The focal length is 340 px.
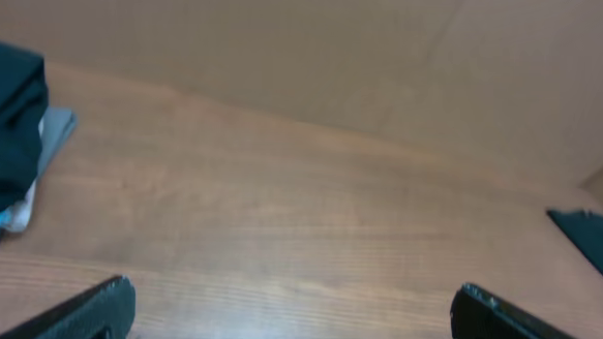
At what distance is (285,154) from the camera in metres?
0.602

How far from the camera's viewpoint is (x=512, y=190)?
2.656ft

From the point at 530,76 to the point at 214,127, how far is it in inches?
24.69

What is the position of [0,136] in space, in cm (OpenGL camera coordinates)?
(-28.4, 3.1, -31.0)

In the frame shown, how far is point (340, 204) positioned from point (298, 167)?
0.097 metres

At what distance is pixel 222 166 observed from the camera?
0.524 meters

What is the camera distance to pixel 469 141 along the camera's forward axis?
795mm

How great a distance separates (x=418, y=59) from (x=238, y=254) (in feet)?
1.571

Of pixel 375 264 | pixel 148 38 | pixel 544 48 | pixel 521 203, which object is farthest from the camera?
pixel 521 203

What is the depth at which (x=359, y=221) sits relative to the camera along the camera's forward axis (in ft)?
1.779

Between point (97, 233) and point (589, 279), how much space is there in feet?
2.794

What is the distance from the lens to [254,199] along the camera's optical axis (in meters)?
0.497

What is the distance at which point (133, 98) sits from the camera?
0.566 meters

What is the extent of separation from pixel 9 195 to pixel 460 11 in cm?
66.8

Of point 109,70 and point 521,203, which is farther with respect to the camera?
point 521,203

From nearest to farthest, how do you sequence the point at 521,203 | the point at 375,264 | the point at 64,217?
the point at 64,217, the point at 375,264, the point at 521,203

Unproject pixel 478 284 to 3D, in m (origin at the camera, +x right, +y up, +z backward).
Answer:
(0.282, -0.185, -0.534)

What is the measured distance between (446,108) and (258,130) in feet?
1.322

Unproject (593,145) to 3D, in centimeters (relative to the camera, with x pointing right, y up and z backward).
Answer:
(72.6, 6.0, -84.1)

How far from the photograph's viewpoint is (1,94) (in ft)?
1.044

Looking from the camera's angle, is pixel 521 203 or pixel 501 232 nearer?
pixel 501 232

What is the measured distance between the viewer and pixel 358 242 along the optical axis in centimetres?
50.9

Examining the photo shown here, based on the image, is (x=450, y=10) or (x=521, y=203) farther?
(x=521, y=203)
